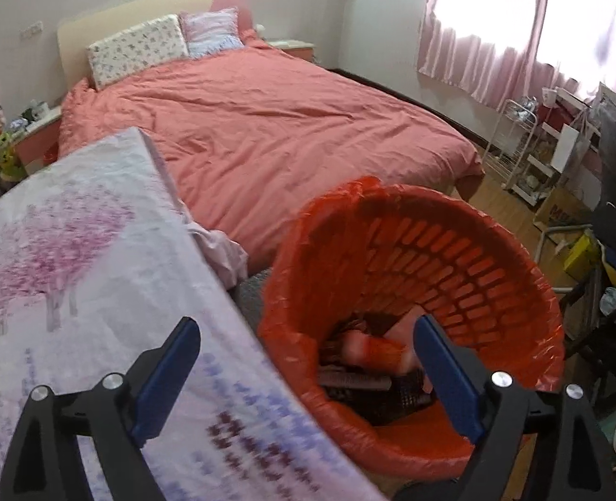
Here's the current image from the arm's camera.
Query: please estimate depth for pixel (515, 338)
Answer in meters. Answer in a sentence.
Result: In camera coordinates, pixel (515, 338) has a depth of 0.249 meters.
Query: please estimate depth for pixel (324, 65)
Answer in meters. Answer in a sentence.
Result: In camera coordinates, pixel (324, 65) has a depth of 2.655 meters.
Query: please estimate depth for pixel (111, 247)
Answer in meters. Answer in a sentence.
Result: In camera coordinates, pixel (111, 247) has a depth of 0.218 meters.
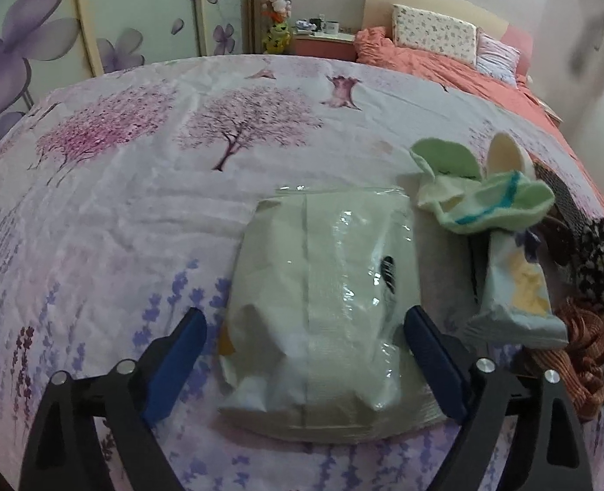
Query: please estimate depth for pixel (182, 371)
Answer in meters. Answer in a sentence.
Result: In camera coordinates, pixel (182, 371) has a depth of 0.086 meters.
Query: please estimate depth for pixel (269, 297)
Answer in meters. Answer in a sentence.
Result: In camera coordinates, pixel (269, 297) has a depth of 0.097 meters.
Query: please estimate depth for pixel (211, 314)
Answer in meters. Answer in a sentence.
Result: In camera coordinates, pixel (211, 314) has a depth of 0.122 meters.
